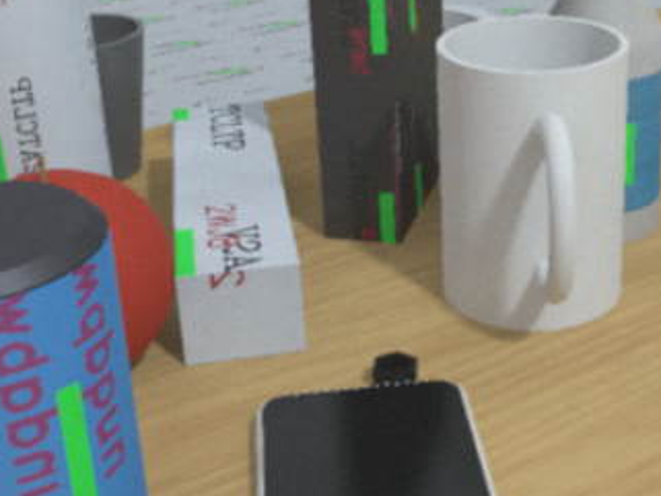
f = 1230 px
> Depth of the box @ column 375, row 25 from the viewer? Roughly is fine.
52 centimetres
> Distance from camera: which is greater, pixel column 93, row 414 or pixel column 460, row 73?
Pixel column 460, row 73
> Give the depth of the mug @ column 511, row 175 relative to the camera. Roughly is fine.
46 centimetres
> what is distance of pixel column 17, row 103 to the camera
Roughly is fine.
54 centimetres
> Check: pixel column 499, row 299 nearer than 85 centimetres to camera?
Yes
> Pixel column 392, row 62 is how far from the camera? Roughly is fine.
52 centimetres
> distance from camera to pixel column 95, row 361? Roughly is fine.
32 centimetres
> How far does the camera sit from pixel column 515, row 62? Roughly is fine.
51 centimetres
